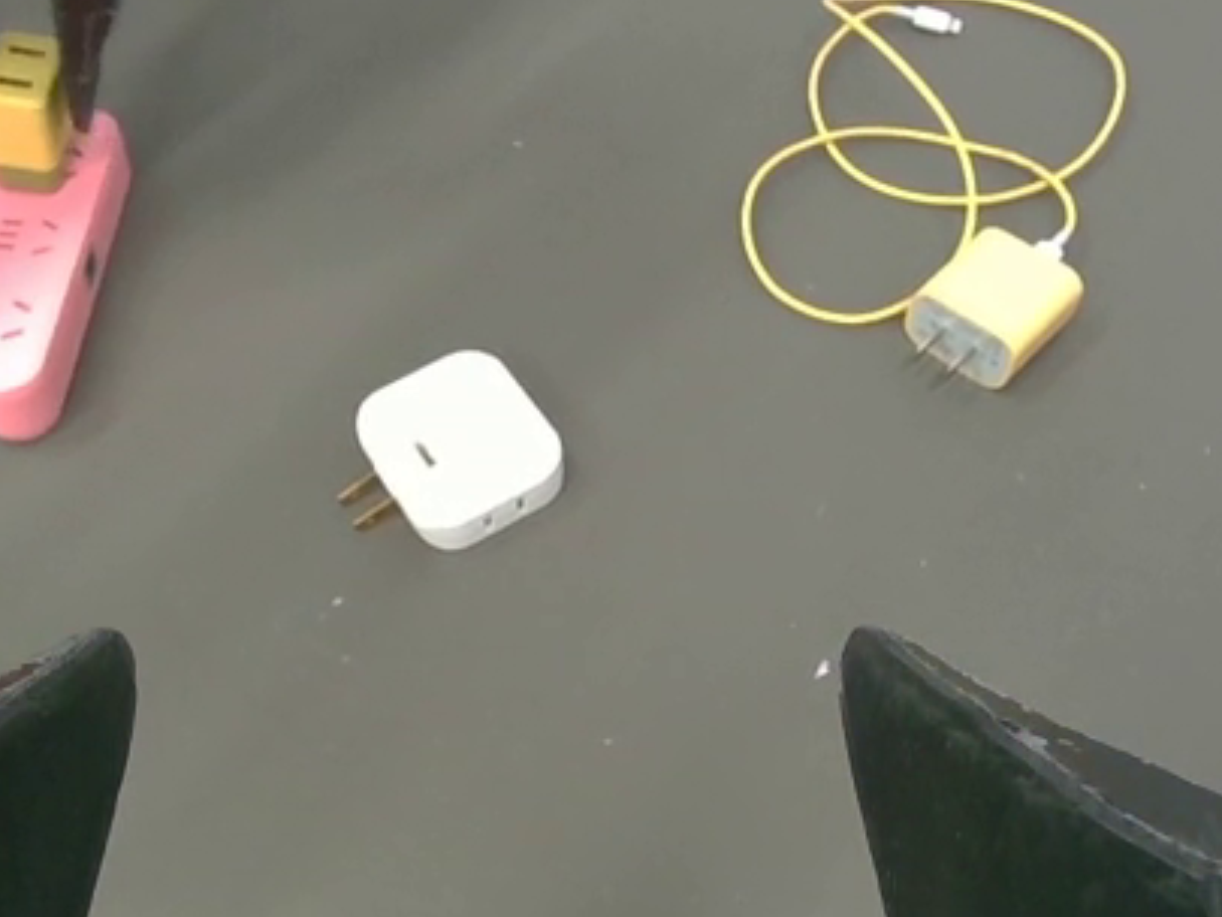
width of the white adapter @ (466,453):
6 centimetres.
the plug @ (1003,300) physical width:
6 centimetres.
distance from the white adapter @ (466,453) to the plug @ (1003,300):
19 centimetres.
